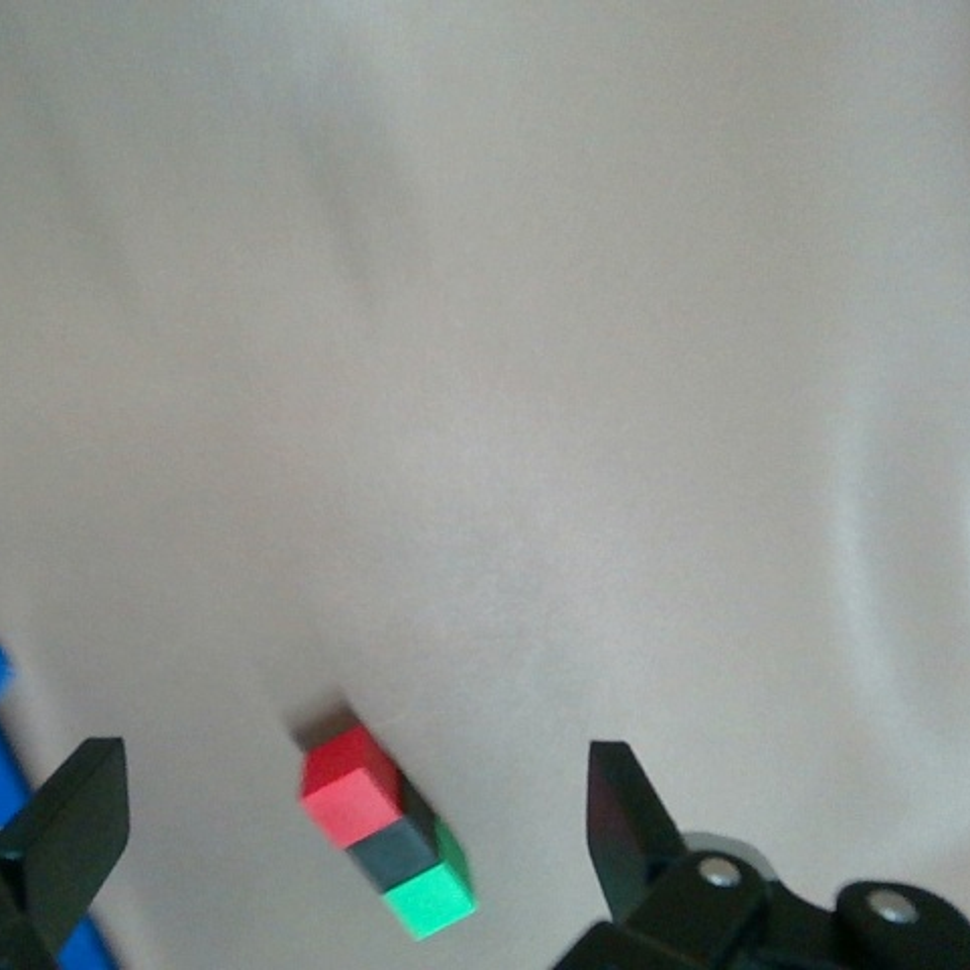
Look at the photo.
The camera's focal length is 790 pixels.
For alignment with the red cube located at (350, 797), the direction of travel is left.
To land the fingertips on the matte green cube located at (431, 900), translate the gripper 2.1 cm right, 15.3 cm down and 20.0 cm forward.
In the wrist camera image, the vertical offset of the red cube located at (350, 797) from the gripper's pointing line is 9.1 cm down.
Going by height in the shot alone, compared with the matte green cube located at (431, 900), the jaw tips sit higher.
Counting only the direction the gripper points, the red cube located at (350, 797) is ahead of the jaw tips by 18.1 cm.
